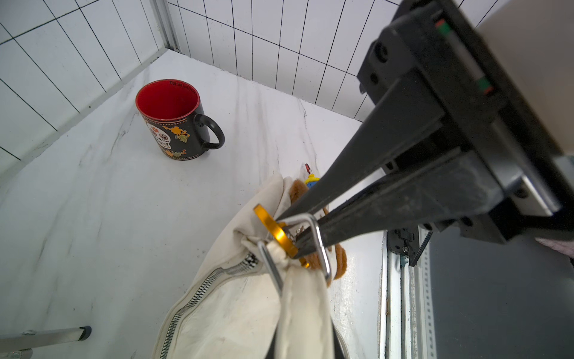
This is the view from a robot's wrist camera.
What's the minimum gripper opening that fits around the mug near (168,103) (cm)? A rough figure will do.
10 centimeters.
